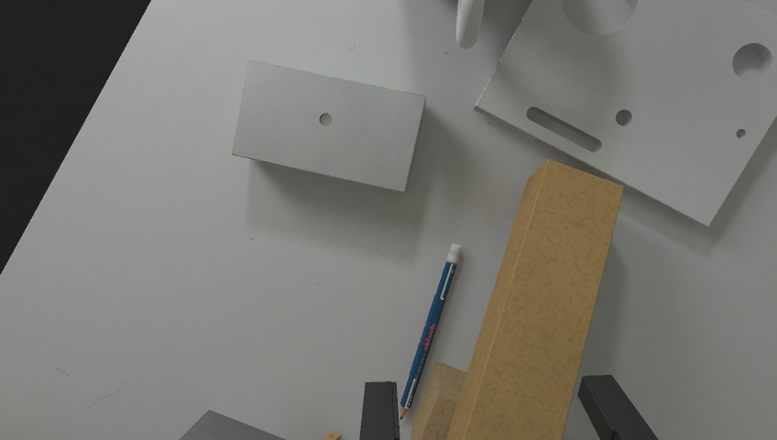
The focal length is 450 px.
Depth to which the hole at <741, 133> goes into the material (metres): 0.003 m
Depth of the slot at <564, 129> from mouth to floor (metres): 0.009 m
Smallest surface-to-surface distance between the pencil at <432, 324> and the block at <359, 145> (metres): 0.041 m
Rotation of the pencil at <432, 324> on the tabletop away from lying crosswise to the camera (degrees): 73°
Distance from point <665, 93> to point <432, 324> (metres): 0.183 m
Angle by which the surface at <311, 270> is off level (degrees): 0°
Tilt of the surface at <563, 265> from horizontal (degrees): 20°
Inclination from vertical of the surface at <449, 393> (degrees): 1°
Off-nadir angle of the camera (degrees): 6°
